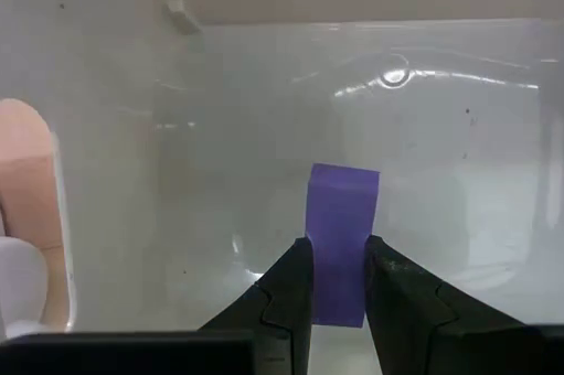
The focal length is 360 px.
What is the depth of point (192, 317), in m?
0.137
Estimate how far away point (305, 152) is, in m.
0.132
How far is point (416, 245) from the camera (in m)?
0.139
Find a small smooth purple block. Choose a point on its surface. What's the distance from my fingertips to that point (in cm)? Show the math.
Where the fingertips would meet: pixel (344, 257), depth ≈ 10.9 cm
Small smooth purple block: pixel (341, 193), depth ≈ 10.1 cm
Forward = object depth - fingertip depth = 10.1 - 10.9 = -0.8 cm
Right of the fingertips ≈ -0.2 cm
Down from the fingertips ≈ -1.9 cm
Straight-line distance = sqrt(forward^2 + right^2 + down^2) = sqrt((-0.8)^2 + (-0.2)^2 + (-1.9)^2) = 2.1 cm
